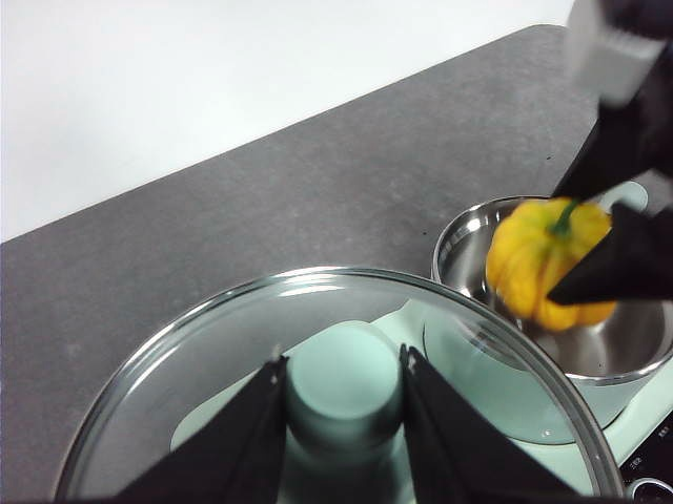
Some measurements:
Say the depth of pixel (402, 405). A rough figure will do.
106 mm
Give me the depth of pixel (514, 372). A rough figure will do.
169 mm
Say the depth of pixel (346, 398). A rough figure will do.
101 mm
